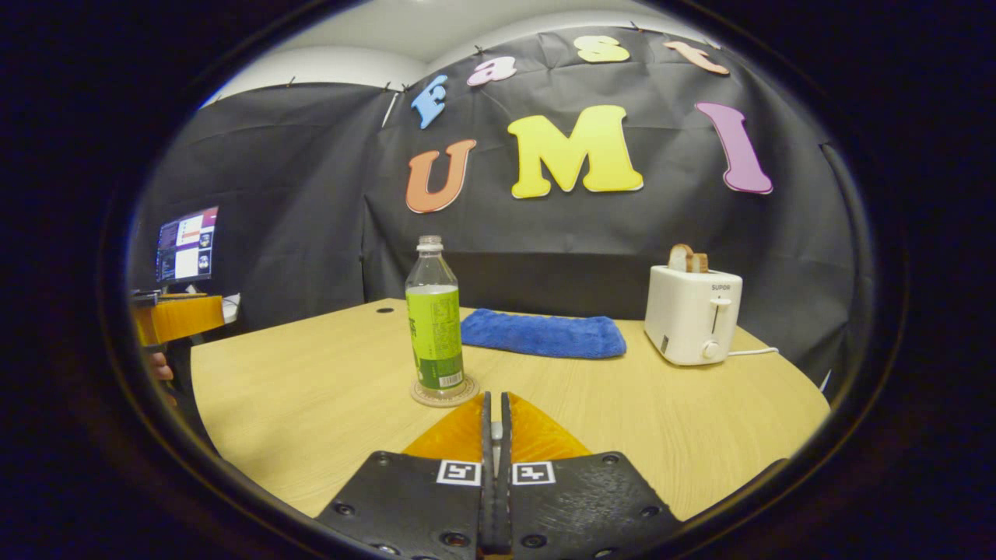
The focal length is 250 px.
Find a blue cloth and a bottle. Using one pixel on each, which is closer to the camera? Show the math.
Blue cloth: at (558, 337), depth ≈ 45.1 cm
Bottle: at (430, 285), depth ≈ 24.6 cm
Depths: 24.6 < 45.1
Answer: bottle
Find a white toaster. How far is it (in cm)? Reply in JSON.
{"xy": [693, 298], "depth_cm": 28.2}
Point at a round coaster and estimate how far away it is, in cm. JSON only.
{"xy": [420, 393], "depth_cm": 27.2}
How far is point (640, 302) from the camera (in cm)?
53.0
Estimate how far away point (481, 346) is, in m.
0.447
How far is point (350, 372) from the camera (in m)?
0.311
